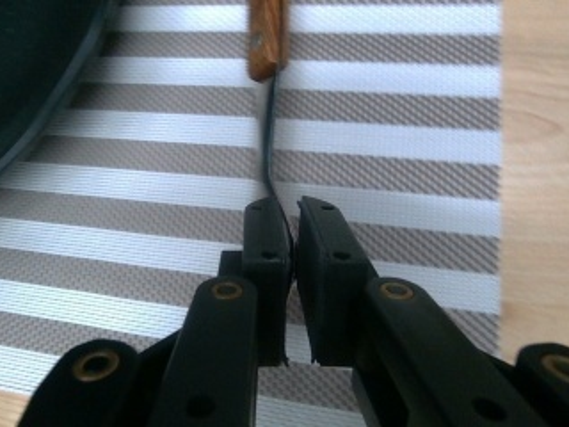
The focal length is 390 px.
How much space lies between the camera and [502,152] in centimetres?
12.8

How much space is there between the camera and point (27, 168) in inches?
5.54

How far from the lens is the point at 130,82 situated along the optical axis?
14.4 cm

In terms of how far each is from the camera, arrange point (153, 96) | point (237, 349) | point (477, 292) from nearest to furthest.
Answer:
1. point (237, 349)
2. point (477, 292)
3. point (153, 96)

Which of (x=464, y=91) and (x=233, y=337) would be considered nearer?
(x=233, y=337)

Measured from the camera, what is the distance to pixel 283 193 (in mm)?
132

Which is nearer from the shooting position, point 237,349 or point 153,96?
point 237,349

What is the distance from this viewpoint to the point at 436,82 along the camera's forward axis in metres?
0.134

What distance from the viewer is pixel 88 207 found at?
0.445ft

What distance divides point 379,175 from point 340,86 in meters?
0.034

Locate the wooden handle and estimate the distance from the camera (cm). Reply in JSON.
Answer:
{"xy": [265, 34], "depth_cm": 12.7}

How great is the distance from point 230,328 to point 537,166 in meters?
0.114

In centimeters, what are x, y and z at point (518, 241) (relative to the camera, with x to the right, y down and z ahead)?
(7.0, 0.8, 12.3)

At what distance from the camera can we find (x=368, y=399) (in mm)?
71

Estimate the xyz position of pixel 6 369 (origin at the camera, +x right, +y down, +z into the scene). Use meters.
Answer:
(-0.098, 0.055, 0.127)

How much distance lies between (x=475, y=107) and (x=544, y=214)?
0.039 meters

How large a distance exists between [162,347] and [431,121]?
110 mm

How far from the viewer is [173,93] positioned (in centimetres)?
14.2
